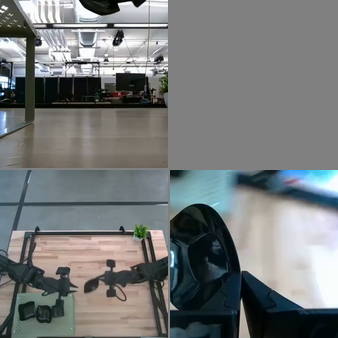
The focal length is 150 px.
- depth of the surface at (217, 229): 5 inches
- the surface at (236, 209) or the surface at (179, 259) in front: the surface at (179, 259)
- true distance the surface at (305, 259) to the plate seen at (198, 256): 14 inches
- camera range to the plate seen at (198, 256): 5 inches
